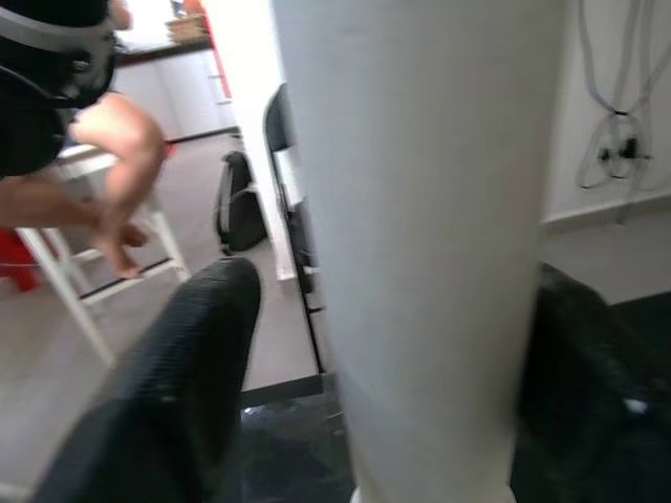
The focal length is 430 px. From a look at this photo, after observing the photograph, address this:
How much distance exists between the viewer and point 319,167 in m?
0.055

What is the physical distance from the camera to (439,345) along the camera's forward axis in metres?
0.061

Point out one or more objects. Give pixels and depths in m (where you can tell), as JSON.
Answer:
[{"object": "person", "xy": [132, 139], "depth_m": 0.932}, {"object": "dark folding chair", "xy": [288, 209]}]

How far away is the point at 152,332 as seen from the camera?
0.210 ft

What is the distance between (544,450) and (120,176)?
3.506 feet

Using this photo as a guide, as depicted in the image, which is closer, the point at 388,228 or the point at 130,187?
the point at 388,228

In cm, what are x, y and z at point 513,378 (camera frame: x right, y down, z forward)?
(2.9, 2.2, 7.1)

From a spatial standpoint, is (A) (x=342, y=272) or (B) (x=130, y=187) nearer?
(A) (x=342, y=272)

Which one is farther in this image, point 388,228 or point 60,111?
point 60,111

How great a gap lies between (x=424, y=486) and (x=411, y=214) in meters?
0.053

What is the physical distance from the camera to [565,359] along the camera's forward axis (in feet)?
0.218

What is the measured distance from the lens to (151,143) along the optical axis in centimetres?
94.8

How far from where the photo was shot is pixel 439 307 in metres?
0.058

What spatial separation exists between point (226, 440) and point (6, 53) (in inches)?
9.56

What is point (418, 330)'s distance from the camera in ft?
0.199

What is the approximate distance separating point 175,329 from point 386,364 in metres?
0.032

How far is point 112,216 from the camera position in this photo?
1.034 meters

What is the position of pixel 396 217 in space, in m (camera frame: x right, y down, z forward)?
(0.007, -0.004, 0.054)
